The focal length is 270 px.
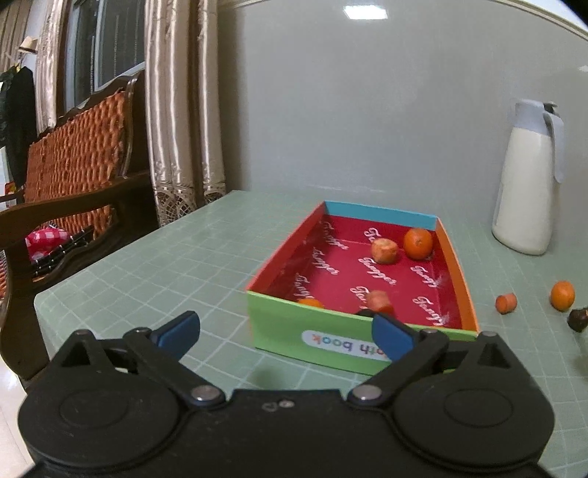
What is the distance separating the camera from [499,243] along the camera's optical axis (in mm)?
386

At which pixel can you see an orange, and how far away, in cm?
[418,243], 32.0 cm

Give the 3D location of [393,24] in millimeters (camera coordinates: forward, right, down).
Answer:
(402, 222, -477)

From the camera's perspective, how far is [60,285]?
11.01 inches

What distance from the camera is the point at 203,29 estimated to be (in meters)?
0.481

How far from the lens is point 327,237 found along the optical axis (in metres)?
0.397

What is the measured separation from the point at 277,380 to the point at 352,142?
519mm

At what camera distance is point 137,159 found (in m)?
0.663

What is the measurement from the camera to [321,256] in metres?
0.352

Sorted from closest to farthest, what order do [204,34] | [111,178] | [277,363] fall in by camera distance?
[277,363], [204,34], [111,178]

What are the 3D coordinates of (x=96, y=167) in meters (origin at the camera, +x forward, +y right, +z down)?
(0.687, -0.611, -0.261)

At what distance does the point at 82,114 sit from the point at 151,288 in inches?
38.48

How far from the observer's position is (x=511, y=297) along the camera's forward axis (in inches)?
8.77

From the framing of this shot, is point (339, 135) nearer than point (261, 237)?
No

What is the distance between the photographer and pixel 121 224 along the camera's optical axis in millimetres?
674

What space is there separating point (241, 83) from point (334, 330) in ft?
2.166

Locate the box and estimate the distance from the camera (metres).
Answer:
(323, 333), 0.176 metres

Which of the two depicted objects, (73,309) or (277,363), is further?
(73,309)

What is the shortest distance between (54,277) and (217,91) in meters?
0.611
